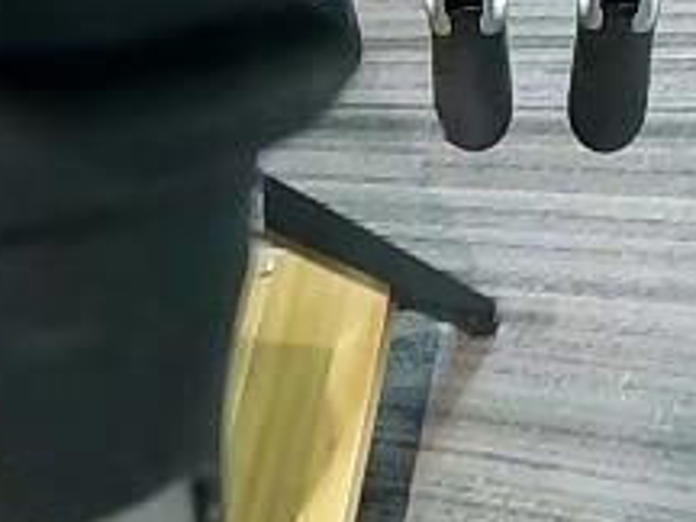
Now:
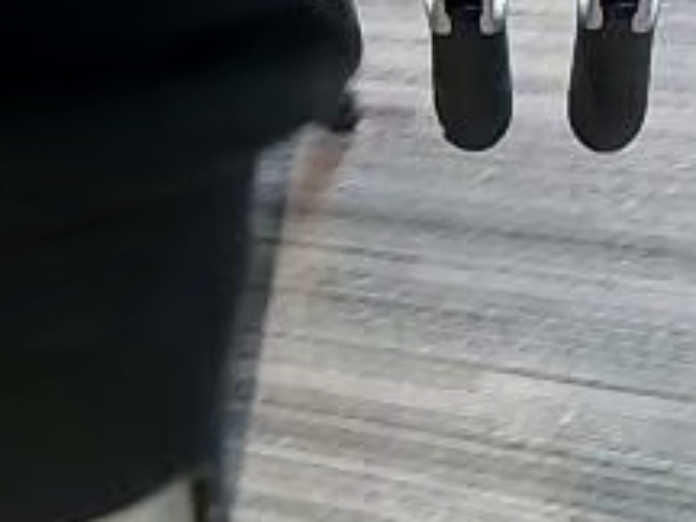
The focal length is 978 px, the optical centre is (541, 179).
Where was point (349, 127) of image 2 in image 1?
[490, 332]
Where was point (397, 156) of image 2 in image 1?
[536, 361]
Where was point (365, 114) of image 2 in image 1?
[505, 319]
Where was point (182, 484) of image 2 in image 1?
on the gripper
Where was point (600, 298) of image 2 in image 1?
out of view
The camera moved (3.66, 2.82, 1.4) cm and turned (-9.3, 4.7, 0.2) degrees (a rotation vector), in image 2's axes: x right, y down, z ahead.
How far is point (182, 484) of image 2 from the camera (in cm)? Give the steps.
In image 1: it moves with the camera, so can't triangulate
Depth by eye ≈ 6.2 cm
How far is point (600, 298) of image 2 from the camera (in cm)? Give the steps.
In image 1: out of view, so can't triangulate
Depth by eye ≈ 59.0 cm
